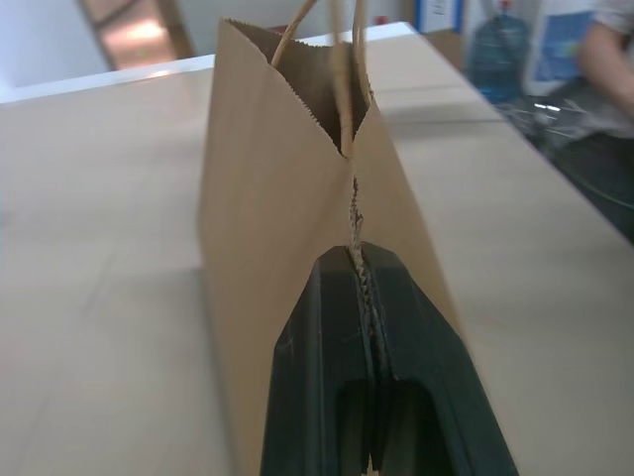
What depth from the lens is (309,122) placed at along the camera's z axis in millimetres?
111

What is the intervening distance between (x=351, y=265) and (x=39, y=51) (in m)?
1.036

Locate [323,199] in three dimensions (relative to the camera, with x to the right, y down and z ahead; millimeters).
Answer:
(2, -10, 102)

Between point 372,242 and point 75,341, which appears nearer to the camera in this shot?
point 372,242

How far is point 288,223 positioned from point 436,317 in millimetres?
60

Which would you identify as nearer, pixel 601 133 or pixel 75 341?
pixel 75 341

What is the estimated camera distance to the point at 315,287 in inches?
2.88

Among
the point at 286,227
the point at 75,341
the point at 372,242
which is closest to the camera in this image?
the point at 372,242

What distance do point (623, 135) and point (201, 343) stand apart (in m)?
0.998

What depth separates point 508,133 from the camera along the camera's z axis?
1.061ft

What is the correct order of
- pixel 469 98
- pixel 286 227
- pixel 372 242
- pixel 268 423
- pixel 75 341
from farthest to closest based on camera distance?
pixel 469 98 > pixel 75 341 > pixel 286 227 > pixel 372 242 > pixel 268 423

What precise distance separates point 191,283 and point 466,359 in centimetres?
21.3

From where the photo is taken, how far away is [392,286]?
0.230 ft

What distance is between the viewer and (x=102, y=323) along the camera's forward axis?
0.240m

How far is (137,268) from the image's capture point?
0.272m

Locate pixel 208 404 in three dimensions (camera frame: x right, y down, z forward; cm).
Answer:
(-5.2, 7.9, 18.6)

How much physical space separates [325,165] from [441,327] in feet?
0.178

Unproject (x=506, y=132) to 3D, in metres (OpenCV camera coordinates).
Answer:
(0.159, -0.090, 0.326)

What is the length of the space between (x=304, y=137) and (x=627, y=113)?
1.017 metres

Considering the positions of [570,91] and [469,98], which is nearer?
[469,98]

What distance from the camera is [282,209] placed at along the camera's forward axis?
0.393ft

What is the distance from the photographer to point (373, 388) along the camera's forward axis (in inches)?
2.36

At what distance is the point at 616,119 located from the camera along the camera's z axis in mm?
850
